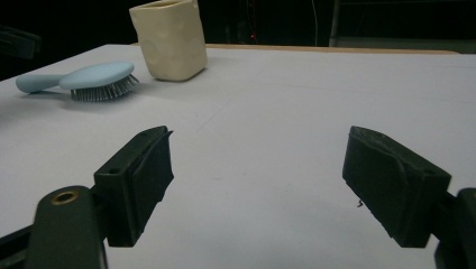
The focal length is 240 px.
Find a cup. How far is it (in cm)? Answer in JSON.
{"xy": [165, 19], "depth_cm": 32.4}
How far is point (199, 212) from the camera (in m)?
0.17
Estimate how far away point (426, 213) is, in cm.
6.8
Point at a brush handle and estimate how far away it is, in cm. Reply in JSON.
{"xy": [31, 83], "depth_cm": 38.9}
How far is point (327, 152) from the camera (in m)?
0.21
